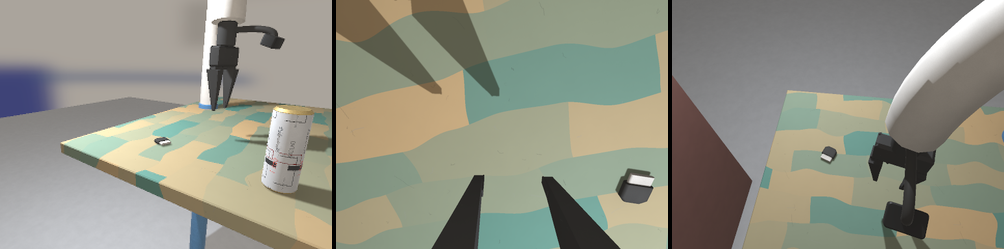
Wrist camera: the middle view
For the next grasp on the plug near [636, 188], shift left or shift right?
Right
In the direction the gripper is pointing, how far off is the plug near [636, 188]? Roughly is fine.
66 mm
